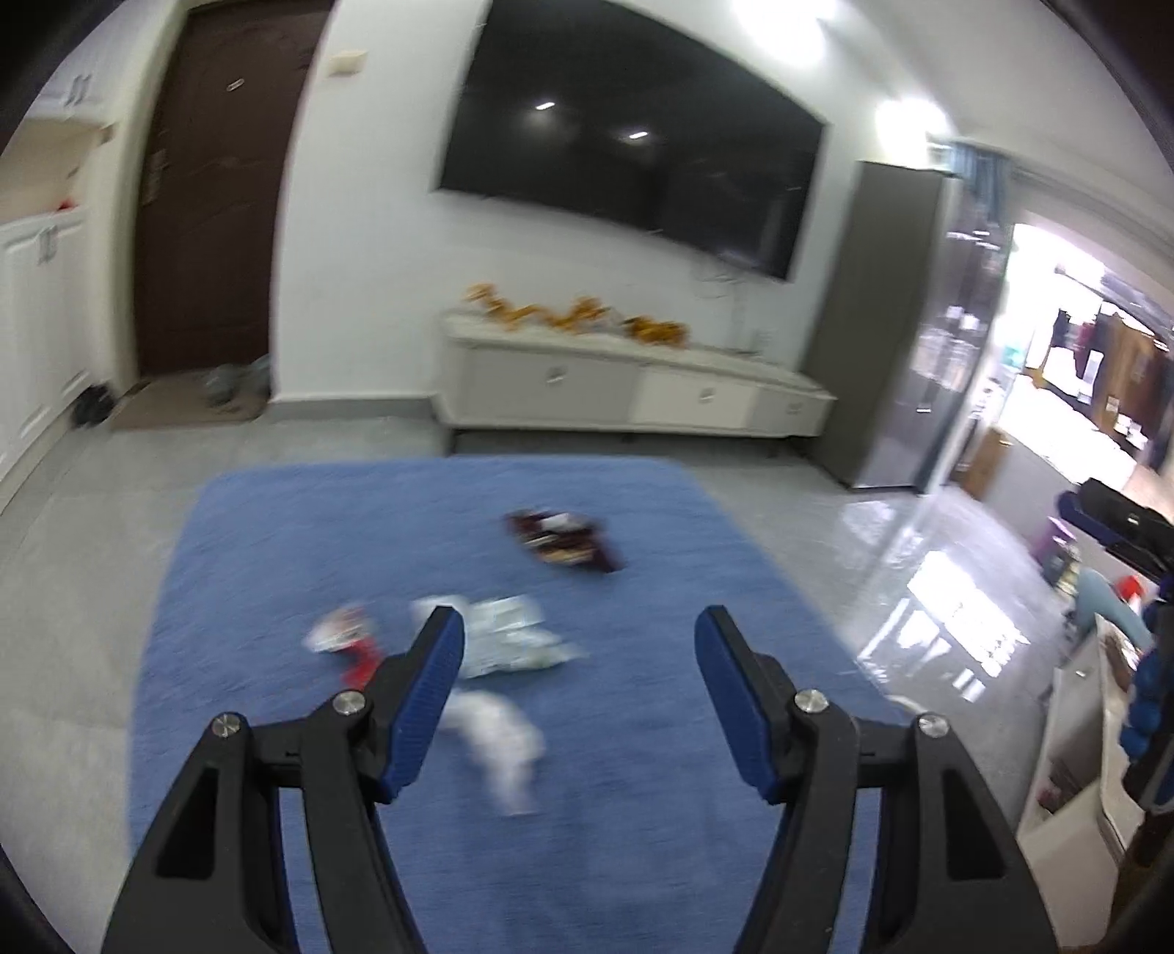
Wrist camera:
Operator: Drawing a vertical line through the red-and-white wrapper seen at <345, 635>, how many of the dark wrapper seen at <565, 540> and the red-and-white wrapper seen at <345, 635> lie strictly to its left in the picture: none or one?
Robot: None
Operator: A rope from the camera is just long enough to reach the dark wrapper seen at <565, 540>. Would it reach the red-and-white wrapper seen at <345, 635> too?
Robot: Yes
